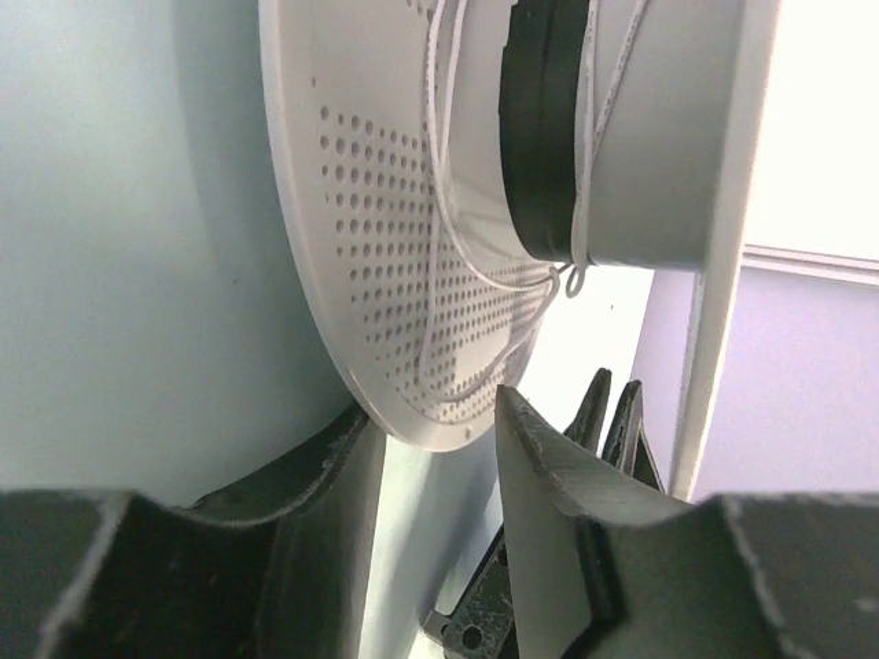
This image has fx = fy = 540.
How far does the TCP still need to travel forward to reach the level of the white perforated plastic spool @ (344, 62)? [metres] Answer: 0.015 m
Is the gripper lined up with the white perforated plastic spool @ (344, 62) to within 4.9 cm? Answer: no
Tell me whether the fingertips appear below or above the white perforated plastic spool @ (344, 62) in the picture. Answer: below
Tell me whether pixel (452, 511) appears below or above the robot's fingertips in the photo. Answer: below
